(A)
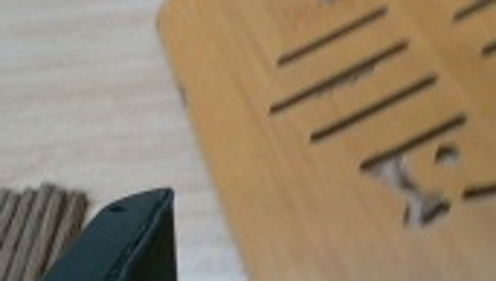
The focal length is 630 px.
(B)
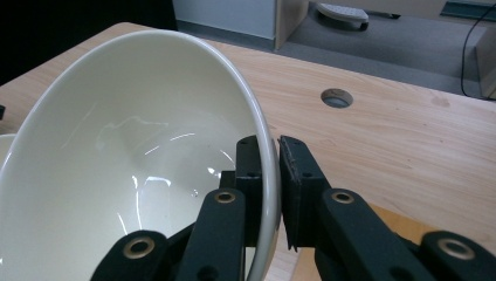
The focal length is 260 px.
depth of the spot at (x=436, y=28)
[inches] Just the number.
68
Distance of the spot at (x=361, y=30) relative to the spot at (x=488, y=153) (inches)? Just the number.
68
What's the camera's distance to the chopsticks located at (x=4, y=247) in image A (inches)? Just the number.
7
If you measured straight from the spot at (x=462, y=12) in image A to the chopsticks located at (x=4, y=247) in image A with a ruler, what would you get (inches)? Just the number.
6
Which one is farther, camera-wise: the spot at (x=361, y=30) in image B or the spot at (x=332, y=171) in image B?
spot at (x=361, y=30) in image B
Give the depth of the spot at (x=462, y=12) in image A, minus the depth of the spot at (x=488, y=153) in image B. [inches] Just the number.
-6
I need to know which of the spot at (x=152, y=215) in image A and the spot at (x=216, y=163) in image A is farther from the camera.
spot at (x=216, y=163) in image A
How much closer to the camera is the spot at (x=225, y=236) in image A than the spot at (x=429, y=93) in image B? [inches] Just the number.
10
